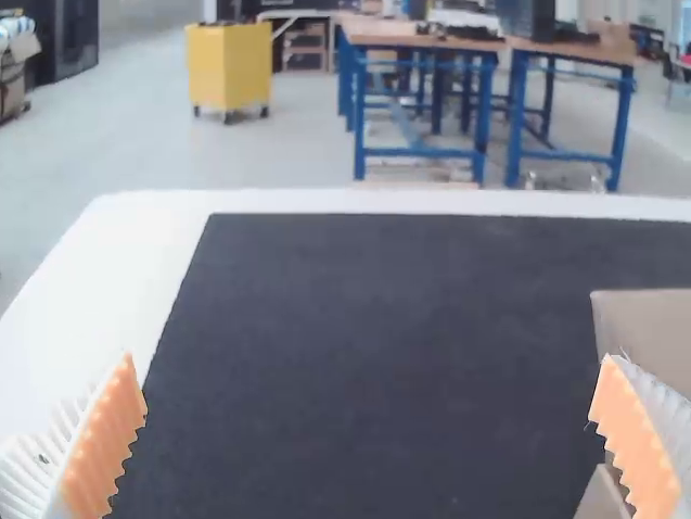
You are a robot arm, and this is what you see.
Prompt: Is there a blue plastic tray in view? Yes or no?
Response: no

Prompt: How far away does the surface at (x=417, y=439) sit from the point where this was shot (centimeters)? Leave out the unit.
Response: 50.5

